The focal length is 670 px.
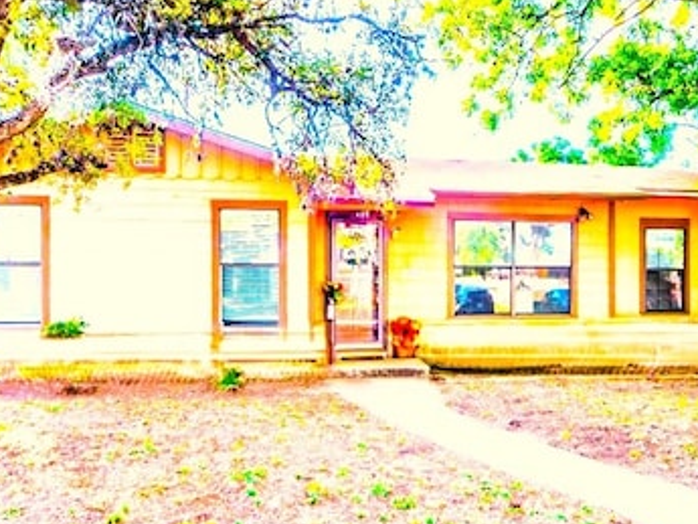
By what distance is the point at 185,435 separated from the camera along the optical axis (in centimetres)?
704

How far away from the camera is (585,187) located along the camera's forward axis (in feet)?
39.1

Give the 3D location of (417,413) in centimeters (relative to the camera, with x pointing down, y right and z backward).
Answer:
(187, 87, -810)

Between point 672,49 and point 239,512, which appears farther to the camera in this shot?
point 672,49

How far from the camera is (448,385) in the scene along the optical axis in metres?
10.2

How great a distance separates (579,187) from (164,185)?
283 inches

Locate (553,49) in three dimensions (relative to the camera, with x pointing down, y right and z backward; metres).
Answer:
(-2.74, 2.64, -8.35)

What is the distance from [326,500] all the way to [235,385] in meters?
5.30

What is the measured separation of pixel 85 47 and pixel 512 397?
662 cm

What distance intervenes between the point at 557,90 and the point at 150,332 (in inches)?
286

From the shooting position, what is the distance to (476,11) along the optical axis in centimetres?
794

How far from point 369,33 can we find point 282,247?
5.39 m

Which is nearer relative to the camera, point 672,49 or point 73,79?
point 73,79

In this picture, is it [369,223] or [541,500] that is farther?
[369,223]

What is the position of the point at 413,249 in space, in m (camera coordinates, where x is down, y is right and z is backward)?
(-0.21, 1.23, -12.24)

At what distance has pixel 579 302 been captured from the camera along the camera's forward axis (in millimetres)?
12410

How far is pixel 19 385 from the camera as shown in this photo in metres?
10.2

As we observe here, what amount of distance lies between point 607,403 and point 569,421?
1.39 metres

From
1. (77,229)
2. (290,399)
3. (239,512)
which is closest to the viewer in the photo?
(239,512)

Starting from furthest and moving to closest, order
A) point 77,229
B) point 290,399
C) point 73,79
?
1. point 77,229
2. point 290,399
3. point 73,79

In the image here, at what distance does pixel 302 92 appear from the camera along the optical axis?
6.64m

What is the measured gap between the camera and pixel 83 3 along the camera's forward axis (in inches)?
234

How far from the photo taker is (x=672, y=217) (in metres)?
12.5
